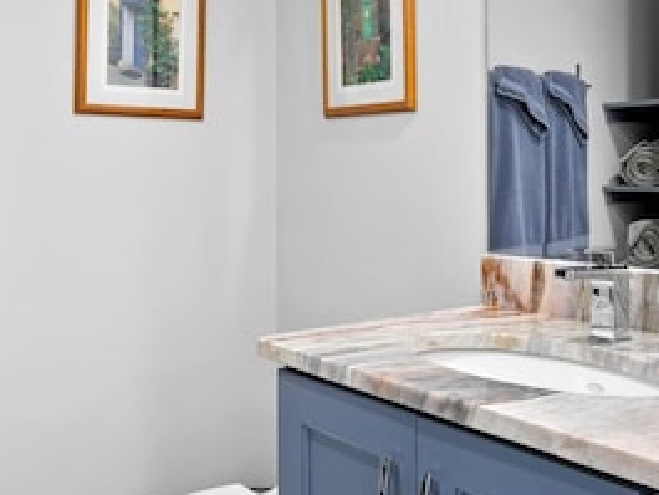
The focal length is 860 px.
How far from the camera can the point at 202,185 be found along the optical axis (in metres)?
2.47

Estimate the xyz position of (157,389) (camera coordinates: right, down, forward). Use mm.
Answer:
(-472, 384, 2440)

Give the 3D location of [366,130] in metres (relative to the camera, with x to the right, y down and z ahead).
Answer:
(0.10, -0.31, 2.23)

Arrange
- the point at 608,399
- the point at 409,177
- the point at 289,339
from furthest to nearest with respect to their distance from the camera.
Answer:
1. the point at 409,177
2. the point at 289,339
3. the point at 608,399

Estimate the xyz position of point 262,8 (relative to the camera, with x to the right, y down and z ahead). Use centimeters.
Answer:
(-20, -72, 254)

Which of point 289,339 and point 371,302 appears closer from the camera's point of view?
point 289,339

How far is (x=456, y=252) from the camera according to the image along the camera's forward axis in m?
2.01

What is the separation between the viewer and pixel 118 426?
93.6 inches

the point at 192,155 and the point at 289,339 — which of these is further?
the point at 192,155

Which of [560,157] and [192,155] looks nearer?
[560,157]

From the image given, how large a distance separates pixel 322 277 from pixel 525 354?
93 centimetres

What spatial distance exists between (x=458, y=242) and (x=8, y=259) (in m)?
1.12

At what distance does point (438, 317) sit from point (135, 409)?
0.99 metres

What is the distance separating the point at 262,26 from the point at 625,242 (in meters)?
1.34

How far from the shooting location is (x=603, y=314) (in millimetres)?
1587

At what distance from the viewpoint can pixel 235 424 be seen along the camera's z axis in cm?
258

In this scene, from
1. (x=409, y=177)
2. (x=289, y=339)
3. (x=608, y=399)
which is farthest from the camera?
(x=409, y=177)

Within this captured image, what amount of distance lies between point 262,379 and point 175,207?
59cm

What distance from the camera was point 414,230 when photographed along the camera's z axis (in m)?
2.12

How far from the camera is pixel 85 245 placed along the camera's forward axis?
90.1 inches

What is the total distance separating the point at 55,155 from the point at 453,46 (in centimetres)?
106

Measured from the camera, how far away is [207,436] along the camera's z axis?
8.32 feet

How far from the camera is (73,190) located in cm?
226
